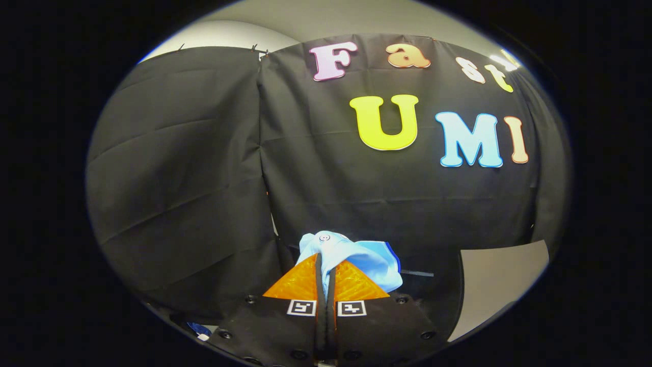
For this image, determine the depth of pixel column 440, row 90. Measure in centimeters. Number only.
52.8
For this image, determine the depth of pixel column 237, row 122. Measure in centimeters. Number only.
65.4
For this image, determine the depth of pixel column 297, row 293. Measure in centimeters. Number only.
7.7
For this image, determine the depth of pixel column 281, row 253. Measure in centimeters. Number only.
86.0
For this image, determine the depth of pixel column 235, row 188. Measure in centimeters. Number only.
67.2
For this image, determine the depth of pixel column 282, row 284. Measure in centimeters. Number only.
8.5
